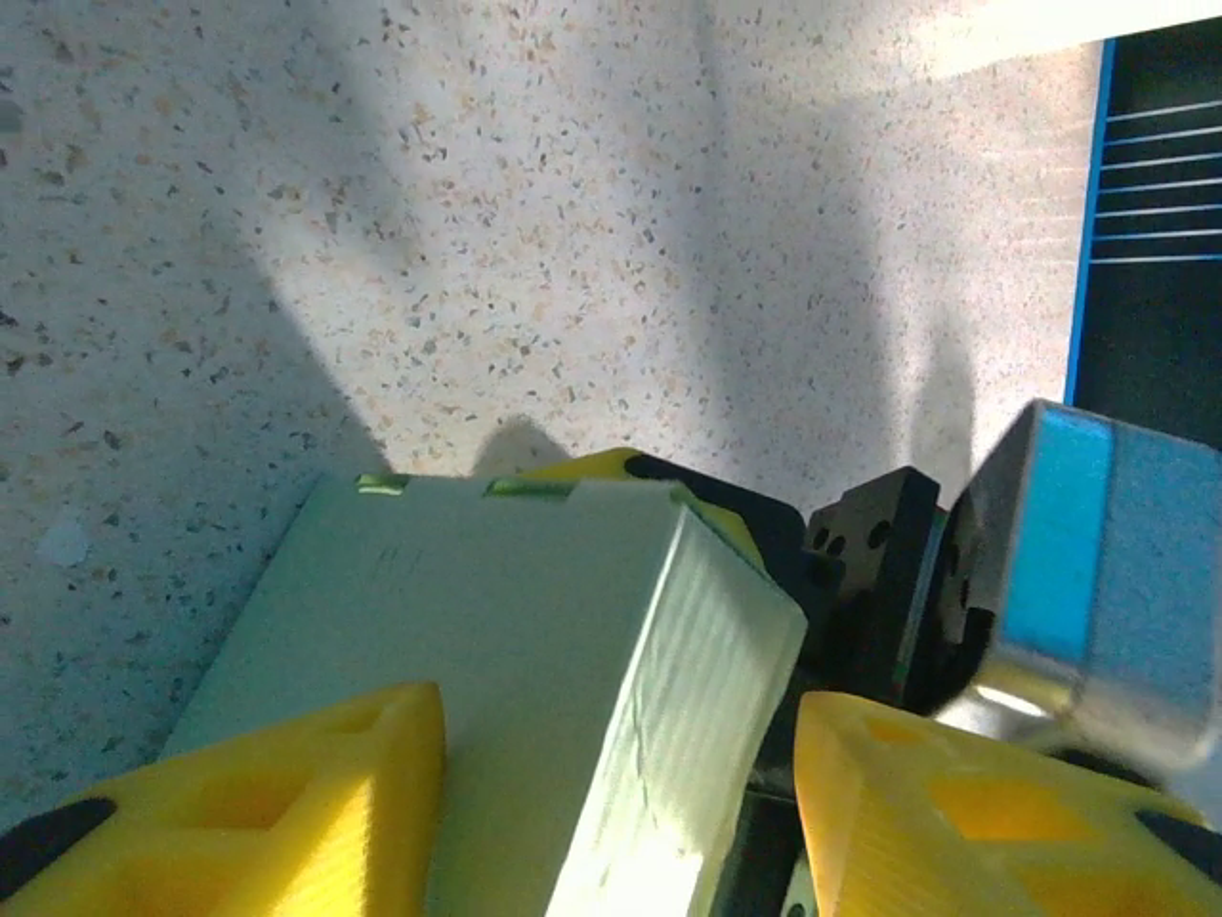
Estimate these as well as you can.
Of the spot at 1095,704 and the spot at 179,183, the spot at 179,183 is lower.
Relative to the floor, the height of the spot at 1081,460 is 5.4in.
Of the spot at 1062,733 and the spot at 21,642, the spot at 21,642 is lower.
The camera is 6.2in above the floor.
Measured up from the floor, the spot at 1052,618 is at 5.5in.
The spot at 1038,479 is 5.3in above the floor.
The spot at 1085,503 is 5.5in above the floor.
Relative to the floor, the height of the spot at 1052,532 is 5.4in.
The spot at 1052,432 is 5.3in above the floor.
